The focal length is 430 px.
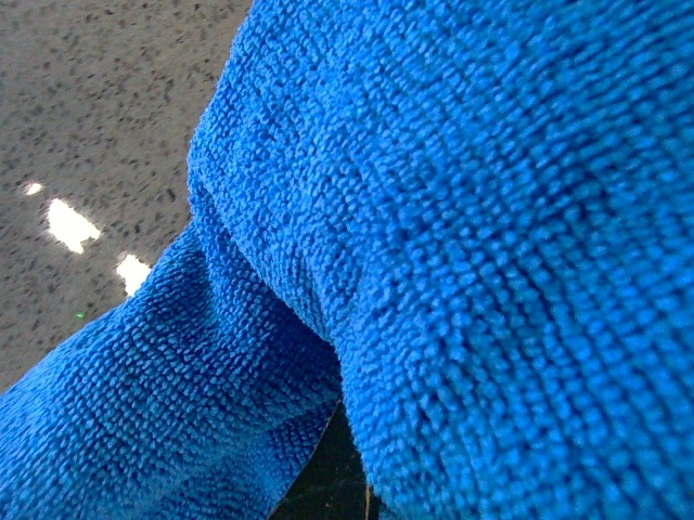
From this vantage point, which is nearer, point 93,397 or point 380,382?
point 380,382

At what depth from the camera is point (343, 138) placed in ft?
0.201

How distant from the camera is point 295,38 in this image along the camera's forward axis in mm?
69

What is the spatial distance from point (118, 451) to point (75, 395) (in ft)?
0.044

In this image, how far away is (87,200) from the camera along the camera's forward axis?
140mm

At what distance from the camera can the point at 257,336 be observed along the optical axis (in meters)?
0.080

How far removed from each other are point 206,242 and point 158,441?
3.9cm

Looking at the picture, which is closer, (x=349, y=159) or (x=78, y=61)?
(x=349, y=159)

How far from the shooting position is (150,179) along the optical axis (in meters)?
0.135

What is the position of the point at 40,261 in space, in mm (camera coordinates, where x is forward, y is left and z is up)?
(144, 103, 1)

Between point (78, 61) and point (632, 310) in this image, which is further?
point (78, 61)

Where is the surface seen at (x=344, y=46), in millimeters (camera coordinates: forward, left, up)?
(64, 0, 33)

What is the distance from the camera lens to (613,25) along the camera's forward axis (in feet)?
0.177

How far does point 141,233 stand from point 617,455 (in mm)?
133

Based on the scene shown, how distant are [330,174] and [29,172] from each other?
0.134m

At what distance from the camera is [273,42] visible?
0.071 metres

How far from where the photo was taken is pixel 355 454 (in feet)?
0.207

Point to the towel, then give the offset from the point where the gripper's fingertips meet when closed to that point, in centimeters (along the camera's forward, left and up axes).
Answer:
(488,216), offset (-4.6, -1.0, 2.9)
